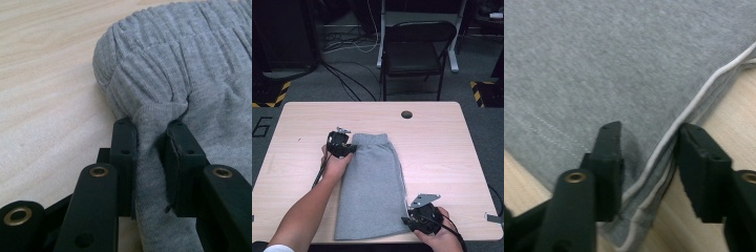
How far is the spot at pixel (167, 178) from me, looking through this camera? Measure in millimetres.
Answer: 87 mm
How far is the spot at pixel (228, 159) from me, looking through this camera? Measure in millimetres.
Answer: 100 mm
How far is the spot at pixel (69, 143) from me, looking through this camera? Measure in millimetres.
Answer: 119 mm
How far is the spot at pixel (208, 93) from me, looking through this camera? Measure in millimetres.
Answer: 110 mm
How far is the spot at pixel (98, 183) from me, looking through this camera? Measure in millimetres.
Answer: 67 mm
How far is the spot at pixel (91, 24) from me, looking through this camera? Measure in millimetres.
Answer: 154 mm
What depth does the camera see the spot at pixel (81, 88) at? Measure in millimetres.
Answer: 133 mm
